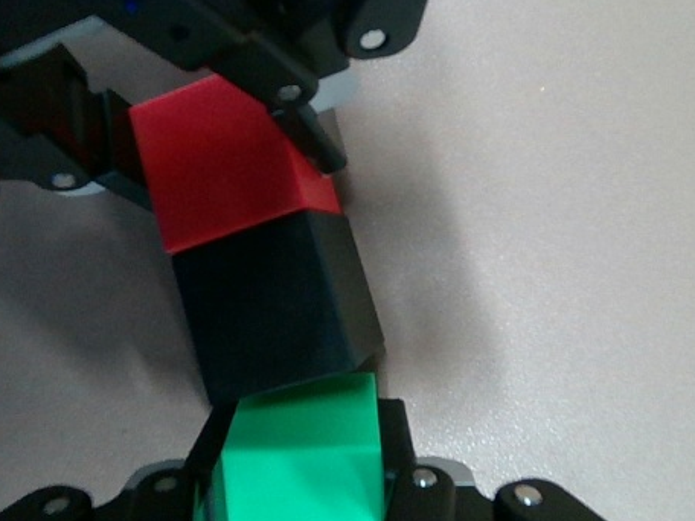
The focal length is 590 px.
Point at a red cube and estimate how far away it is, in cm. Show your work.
Location: (230, 159)
Edges: (147, 179), (289, 140)
Span in the image = sqrt((289 - 147)**2 + (179 - 140)**2) = 147 px
Actual span ~ 3.4 cm
Depth = focal length * actual span / span in the image = 590 * 3.4 / 147 = 13.6 cm
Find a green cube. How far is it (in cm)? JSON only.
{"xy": [304, 480], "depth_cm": 12.4}
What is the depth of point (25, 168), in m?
0.112
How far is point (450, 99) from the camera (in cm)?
17.0
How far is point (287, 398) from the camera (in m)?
0.142
